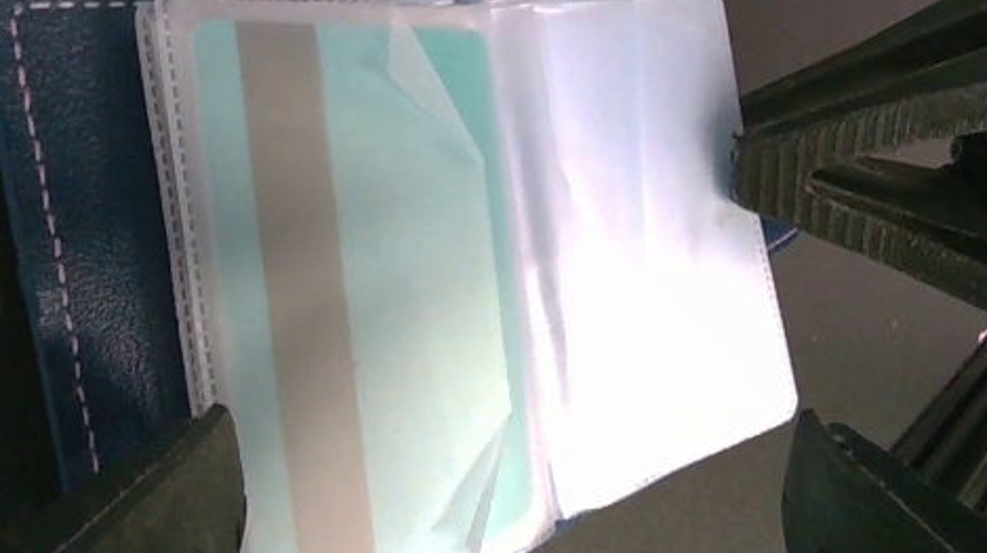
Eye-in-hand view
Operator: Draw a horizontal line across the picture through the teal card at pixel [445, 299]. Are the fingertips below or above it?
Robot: In the picture, the fingertips are below the teal card at pixel [445, 299].
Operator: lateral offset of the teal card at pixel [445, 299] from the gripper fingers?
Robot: The off-center distance of the teal card at pixel [445, 299] from the gripper centerline is 1.1cm left.
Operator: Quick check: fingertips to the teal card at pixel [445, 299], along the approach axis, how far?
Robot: Along the gripper's pointing direction, the teal card at pixel [445, 299] lies ahead of the fingertips by 3.8cm.
